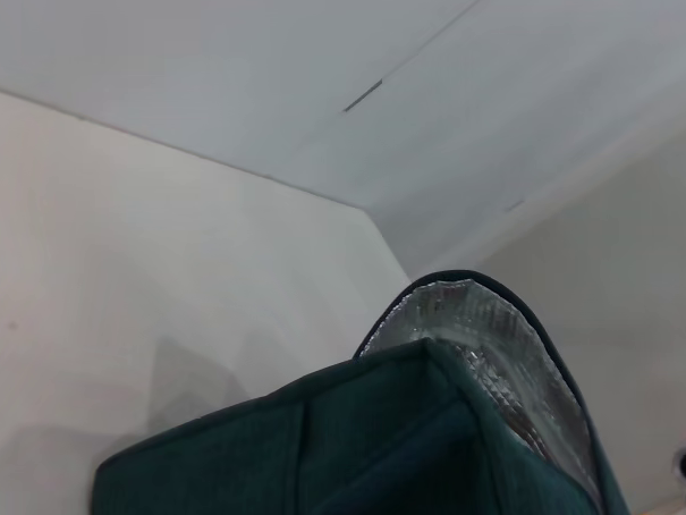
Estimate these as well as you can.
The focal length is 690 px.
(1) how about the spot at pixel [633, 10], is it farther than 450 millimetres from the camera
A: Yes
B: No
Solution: A
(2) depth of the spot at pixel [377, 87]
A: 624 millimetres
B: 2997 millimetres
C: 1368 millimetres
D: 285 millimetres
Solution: A
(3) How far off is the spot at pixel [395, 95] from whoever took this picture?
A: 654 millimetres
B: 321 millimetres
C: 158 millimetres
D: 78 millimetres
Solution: A
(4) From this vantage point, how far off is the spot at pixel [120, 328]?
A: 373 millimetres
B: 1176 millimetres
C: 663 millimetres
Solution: A
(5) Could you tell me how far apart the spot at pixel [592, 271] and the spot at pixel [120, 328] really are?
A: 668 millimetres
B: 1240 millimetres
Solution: B
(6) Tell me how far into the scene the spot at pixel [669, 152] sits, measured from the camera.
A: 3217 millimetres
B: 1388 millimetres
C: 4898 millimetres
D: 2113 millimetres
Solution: B
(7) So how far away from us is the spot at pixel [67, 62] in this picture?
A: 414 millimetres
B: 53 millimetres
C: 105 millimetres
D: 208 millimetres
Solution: A
